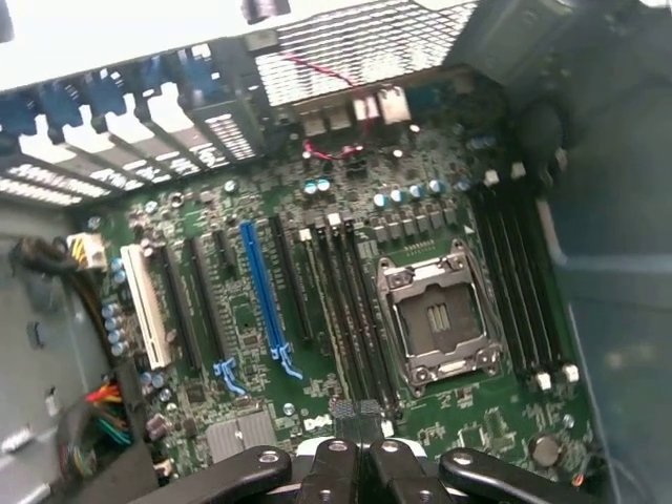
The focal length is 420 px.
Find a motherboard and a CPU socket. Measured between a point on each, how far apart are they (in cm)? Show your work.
Motherboard: pixel (263, 420), depth ≈ 29.4 cm
CPU socket: pixel (436, 315), depth ≈ 30.2 cm
Offset in the image plane ≈ 14.5 cm
Depth offset = 30.2 - 29.4 = 0.8 cm
Total distance = sqrt(offset in the image plane^2 + depth offset^2) = sqrt(14.5^2 + 0.8^2) = 14.5 cm
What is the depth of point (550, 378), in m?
0.290
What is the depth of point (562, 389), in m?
0.306
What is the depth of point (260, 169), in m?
0.303
